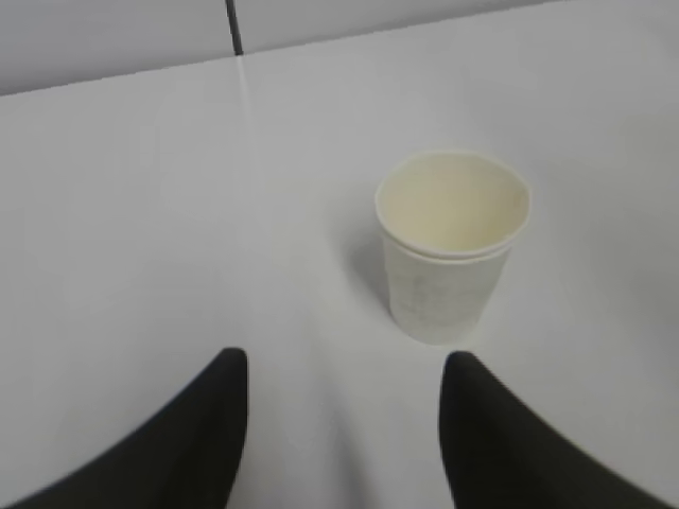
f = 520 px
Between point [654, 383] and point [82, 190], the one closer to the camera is point [654, 383].
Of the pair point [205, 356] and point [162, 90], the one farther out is point [162, 90].
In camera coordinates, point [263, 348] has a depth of 279 mm.
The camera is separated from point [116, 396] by 263 mm.
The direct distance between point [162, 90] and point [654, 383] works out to 433 mm.
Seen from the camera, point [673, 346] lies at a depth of 270 mm.
